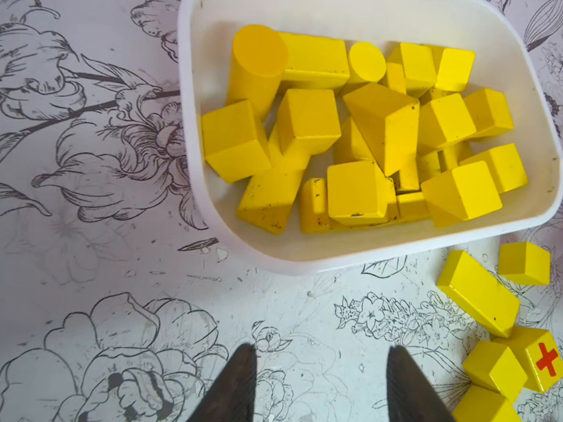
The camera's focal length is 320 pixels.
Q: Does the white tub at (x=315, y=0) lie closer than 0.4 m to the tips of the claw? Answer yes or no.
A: Yes.
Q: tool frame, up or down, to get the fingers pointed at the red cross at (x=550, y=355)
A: down
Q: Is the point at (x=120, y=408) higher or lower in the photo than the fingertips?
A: Lower.
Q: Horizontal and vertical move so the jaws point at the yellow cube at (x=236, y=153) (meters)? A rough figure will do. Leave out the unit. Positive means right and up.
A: -0.05, +0.02
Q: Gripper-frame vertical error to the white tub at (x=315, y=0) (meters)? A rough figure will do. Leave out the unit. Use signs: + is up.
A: +0.09
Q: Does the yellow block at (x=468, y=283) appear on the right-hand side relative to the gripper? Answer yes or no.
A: Yes.
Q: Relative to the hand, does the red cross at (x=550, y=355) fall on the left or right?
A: right
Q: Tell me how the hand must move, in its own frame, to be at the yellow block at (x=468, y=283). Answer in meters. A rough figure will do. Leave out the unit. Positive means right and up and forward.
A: +0.10, -0.08, +0.11
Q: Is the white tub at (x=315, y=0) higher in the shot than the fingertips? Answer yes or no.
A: Yes.
